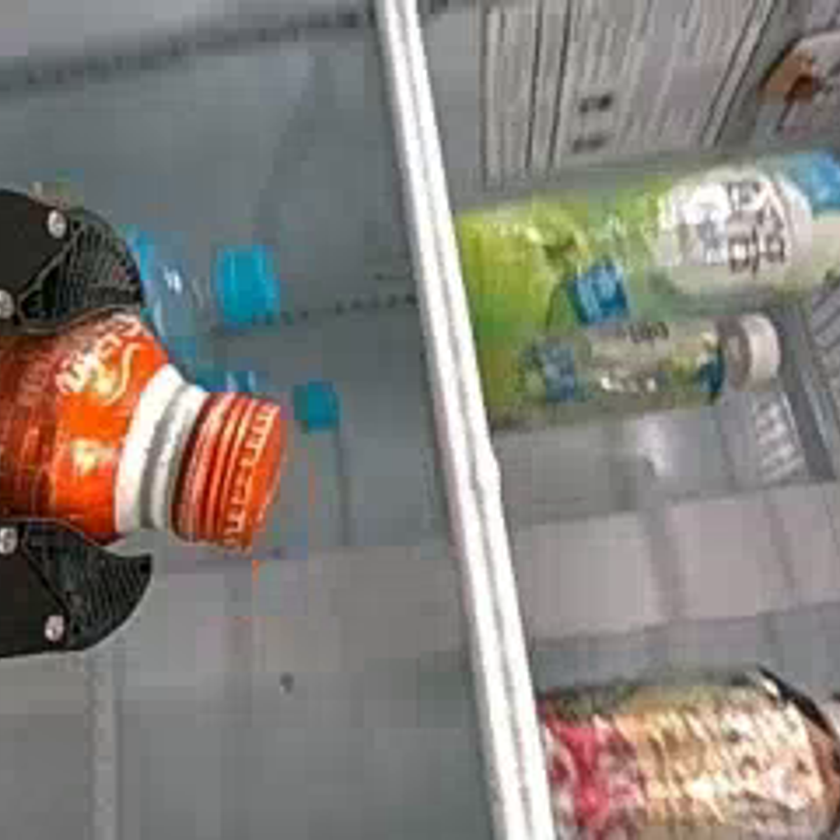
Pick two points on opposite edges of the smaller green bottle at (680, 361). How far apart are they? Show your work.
Real span ≈ 14.6 cm
Edge pixels: (522, 381), (779, 350)
Apparent span = √((779 − 522)² + (381 − 350)²) = 259 px
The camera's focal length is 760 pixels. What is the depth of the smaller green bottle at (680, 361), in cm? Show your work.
Distance = focal length × real span / apparent span = 760 × 14.6 / 259 = 42.8 cm
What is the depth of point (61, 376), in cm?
14.6
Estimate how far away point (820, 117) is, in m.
0.452
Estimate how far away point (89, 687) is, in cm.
55.2
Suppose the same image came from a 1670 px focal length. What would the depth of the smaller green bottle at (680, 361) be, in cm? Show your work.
Distance = focal length × real span / apparent span = 1670 × 14.6 / 259 = 94.1 cm
